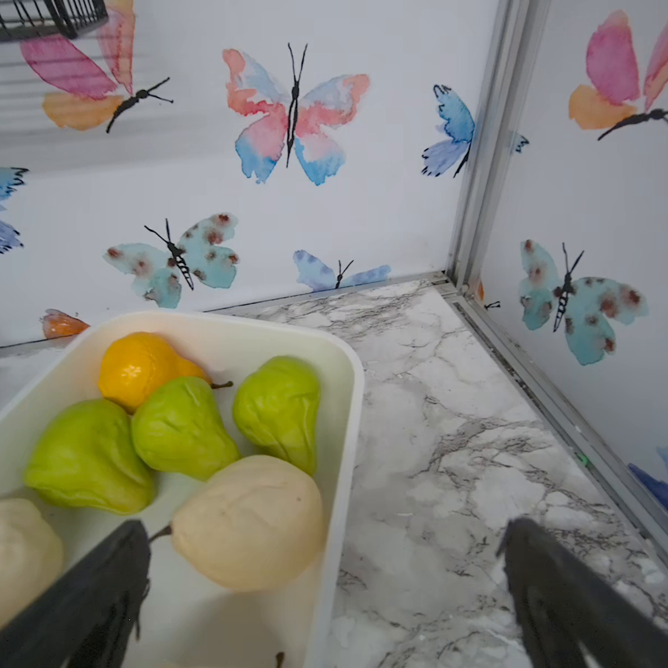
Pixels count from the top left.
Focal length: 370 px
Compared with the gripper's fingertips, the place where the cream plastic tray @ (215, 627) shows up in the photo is lower.
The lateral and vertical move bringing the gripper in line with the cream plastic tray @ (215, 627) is 6.4 cm to the left and 16.7 cm down.
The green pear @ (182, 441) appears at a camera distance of 26.3 cm.
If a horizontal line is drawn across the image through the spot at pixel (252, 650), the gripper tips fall above it.
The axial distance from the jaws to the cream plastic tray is 6.7 cm.
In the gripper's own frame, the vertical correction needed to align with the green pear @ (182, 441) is 9.4 cm down.
